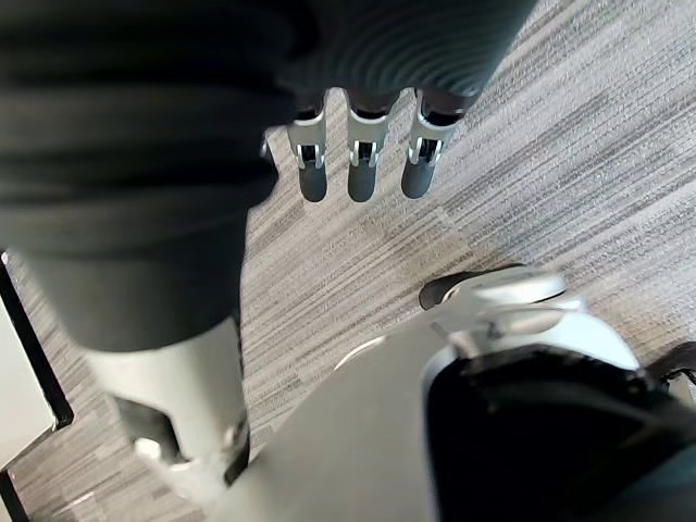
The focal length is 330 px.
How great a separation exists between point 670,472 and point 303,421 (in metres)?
0.107

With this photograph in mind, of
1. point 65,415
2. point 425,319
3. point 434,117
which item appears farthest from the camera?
point 65,415

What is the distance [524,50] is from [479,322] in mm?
524

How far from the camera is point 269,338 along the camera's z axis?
72.3 centimetres

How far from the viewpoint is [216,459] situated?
7.7cm

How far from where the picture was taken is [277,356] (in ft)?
2.364

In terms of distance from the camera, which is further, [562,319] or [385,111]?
[562,319]

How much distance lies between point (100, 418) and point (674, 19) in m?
1.471

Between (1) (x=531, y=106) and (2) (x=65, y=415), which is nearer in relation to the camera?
(1) (x=531, y=106)

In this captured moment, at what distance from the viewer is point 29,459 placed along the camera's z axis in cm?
110.4

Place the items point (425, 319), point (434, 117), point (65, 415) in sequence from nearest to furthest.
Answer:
point (434, 117)
point (425, 319)
point (65, 415)

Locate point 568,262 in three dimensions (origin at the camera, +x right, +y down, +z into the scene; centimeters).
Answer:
(35.6, -1.8, 51.1)

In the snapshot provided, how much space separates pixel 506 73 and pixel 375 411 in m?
0.584

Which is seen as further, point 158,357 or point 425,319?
point 425,319

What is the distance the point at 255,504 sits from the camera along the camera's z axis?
3.21 inches

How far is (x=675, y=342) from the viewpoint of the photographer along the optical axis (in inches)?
18.46

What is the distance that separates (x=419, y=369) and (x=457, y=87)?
9.8 centimetres

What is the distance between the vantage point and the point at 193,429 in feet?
0.233

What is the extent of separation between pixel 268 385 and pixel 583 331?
675 millimetres

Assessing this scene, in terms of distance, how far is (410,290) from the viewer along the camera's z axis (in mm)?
603

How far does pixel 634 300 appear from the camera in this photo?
48.4 cm

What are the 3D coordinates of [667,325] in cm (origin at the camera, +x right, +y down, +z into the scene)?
(47.7, 7.5, 47.1)

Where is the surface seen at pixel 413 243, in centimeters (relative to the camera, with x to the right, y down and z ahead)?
(13.4, -5.6, 59.1)
